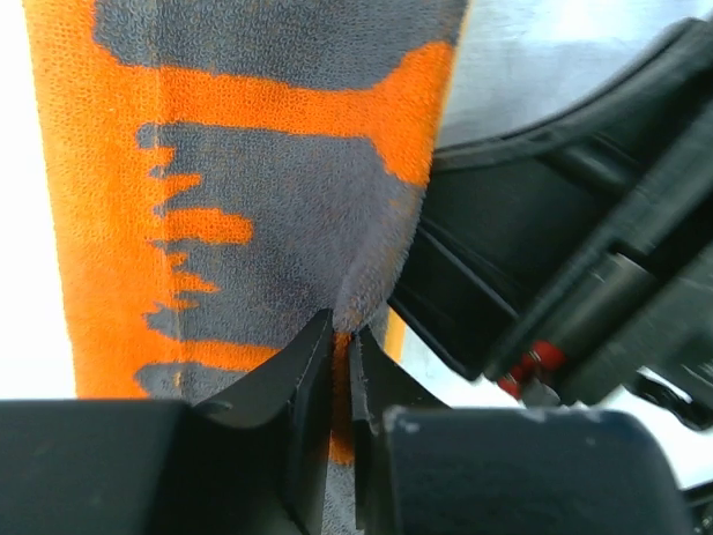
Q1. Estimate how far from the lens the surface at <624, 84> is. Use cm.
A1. ~9.9 cm

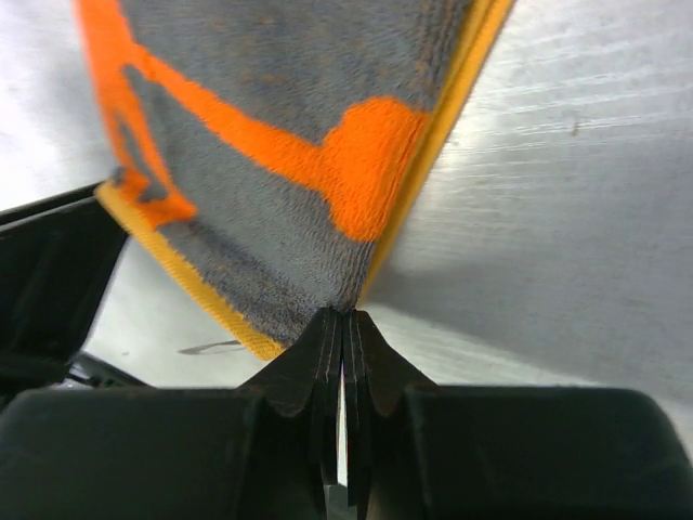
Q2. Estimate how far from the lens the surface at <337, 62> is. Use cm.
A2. ~10.9 cm

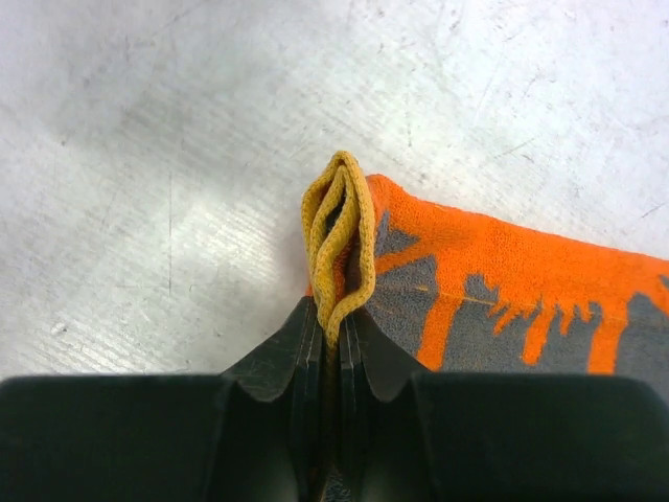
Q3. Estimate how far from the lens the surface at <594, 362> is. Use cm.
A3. ~18.7 cm

